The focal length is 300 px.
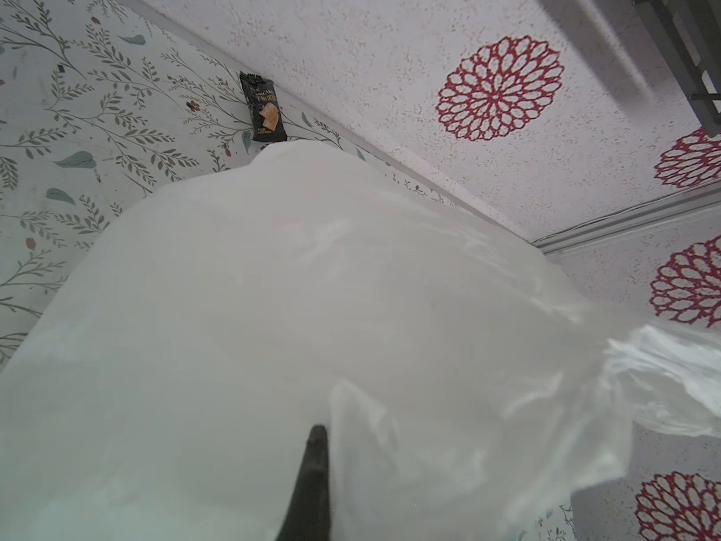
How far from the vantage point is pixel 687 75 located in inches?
13.59

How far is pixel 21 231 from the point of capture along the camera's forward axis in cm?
24.5

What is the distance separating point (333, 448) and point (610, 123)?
2.101 ft

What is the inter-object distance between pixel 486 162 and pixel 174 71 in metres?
0.541

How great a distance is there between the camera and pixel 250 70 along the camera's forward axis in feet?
1.433

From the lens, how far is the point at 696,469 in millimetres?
580

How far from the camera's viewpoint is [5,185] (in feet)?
0.807

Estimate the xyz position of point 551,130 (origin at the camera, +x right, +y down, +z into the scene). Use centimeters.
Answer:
(32.2, -22.4, 53.9)

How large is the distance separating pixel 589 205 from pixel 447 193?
0.313 meters

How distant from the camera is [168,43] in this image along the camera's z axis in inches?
14.58

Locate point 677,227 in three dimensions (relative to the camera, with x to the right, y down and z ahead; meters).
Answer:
(0.654, -0.083, 0.679)

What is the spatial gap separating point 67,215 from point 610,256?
3.265 feet

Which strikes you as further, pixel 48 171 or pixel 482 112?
pixel 482 112

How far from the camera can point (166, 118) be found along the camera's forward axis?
1.127 feet

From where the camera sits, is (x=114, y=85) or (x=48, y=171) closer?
(x=48, y=171)

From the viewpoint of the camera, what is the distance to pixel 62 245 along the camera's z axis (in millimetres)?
259

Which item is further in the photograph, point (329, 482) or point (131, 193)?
point (131, 193)
